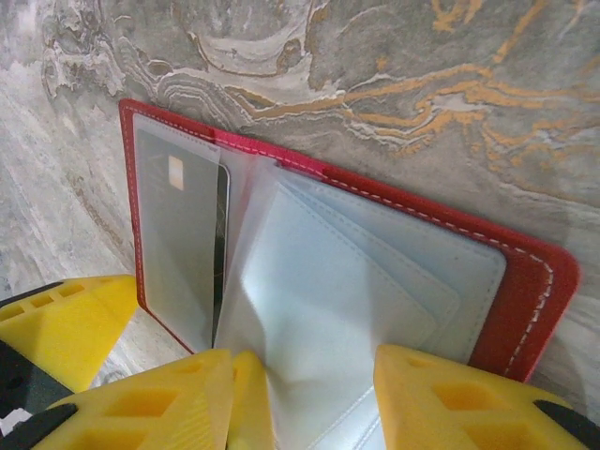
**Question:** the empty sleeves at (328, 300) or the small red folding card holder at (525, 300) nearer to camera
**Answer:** the small red folding card holder

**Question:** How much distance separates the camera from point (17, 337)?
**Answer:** I'd estimate 15.6 cm.

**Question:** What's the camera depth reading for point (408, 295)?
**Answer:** That's 8.7 cm.

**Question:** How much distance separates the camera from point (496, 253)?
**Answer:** Somewhere near 7.3 cm.

